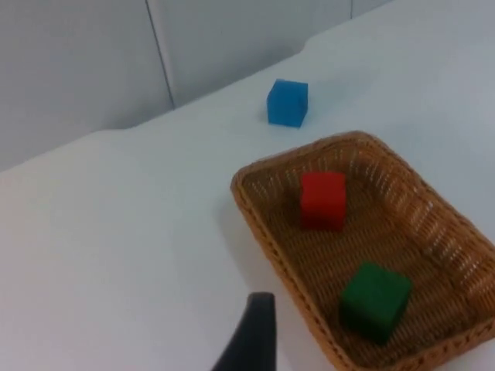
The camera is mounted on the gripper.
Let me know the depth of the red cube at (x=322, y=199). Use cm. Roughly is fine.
53 cm
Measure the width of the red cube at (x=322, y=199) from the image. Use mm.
50 mm
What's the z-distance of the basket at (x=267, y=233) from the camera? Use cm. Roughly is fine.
50 cm
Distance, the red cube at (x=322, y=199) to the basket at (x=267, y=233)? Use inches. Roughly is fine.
3 in
